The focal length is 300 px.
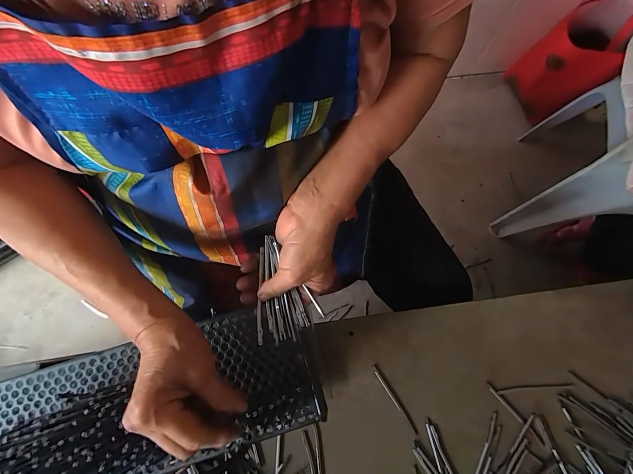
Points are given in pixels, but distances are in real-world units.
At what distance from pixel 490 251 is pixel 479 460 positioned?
0.70 meters

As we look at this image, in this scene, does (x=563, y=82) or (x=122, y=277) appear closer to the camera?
(x=122, y=277)

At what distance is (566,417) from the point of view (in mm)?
417

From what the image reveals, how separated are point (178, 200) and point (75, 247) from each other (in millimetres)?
99

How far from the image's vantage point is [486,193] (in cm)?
100.9

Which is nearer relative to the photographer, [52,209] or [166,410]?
[166,410]

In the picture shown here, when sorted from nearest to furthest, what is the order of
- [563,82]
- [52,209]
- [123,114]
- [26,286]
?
[123,114] < [52,209] < [563,82] < [26,286]

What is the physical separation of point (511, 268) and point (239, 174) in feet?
3.29

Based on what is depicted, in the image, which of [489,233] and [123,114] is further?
[489,233]

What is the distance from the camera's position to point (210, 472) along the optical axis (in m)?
0.39

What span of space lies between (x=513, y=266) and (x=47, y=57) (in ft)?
3.73

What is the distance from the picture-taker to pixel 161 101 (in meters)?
0.16

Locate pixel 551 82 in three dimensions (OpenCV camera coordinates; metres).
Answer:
(0.676, -0.443, 0.862)

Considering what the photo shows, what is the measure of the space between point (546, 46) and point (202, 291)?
107.2 cm

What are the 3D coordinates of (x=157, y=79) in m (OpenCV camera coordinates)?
(-0.078, -0.077, 0.147)

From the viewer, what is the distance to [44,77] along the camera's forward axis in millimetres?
160

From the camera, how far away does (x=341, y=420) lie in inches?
16.39

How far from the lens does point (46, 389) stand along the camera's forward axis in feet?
1.12

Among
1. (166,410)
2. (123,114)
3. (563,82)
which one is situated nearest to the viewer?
(123,114)

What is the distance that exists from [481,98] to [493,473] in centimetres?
109.6

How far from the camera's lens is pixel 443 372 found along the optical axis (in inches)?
16.73

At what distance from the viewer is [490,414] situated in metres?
0.42

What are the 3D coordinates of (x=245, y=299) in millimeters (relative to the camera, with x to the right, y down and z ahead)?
(-79, 69, 330)
